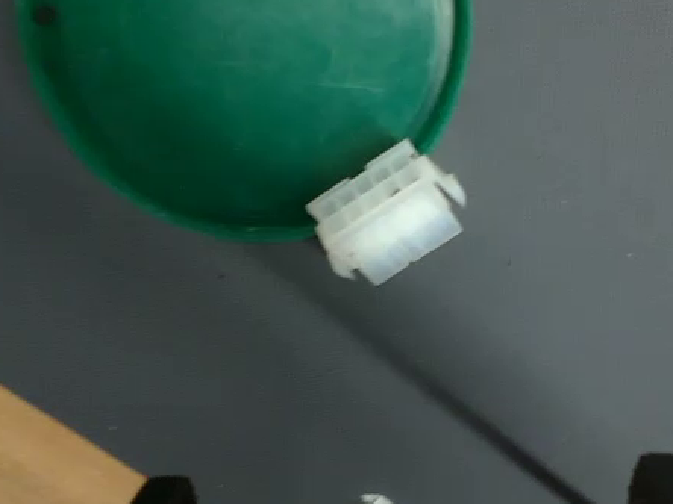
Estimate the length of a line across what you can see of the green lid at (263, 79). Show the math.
Real size ≈ 8.4 cm
Edges: (35, 79), (460, 79)
Size in pixels = 460 - 35 = 425 px
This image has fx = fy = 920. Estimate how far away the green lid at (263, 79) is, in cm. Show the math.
Distance = focal length × real size / size in pixels = 920 × 8.4 / 425 = 18.2 cm
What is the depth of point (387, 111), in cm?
18.8
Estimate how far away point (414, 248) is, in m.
0.190
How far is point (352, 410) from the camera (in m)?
0.218
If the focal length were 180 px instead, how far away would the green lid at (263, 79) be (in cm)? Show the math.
Distance = focal length × real size / size in pixels = 180 × 8.4 / 425 = 3.6 cm
